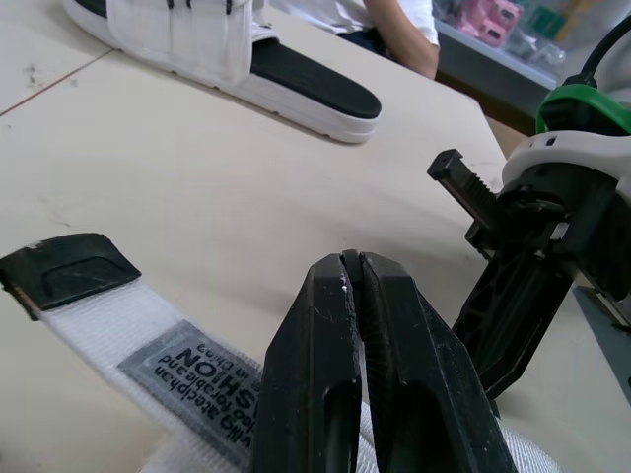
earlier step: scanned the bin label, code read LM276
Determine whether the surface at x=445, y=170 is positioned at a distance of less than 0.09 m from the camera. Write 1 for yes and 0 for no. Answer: 0
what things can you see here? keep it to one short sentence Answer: a black and white sandal, a white strap with a grey label, black gripper jaws, another black gripper-like device and part of a person by a pale table.
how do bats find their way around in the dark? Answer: most of them use echolocation, making sounds and listening for the echoes.
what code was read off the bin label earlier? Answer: it was LM276
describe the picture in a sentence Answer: black gripper jaws reach over a pale tabletop toward a white strap with a printed label, with a sandal further back and someone's arm at the table's far edge.
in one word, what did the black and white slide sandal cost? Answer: unknown
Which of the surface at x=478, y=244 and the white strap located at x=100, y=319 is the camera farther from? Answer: The surface at x=478, y=244.
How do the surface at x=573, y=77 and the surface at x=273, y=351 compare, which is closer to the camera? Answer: The surface at x=273, y=351.
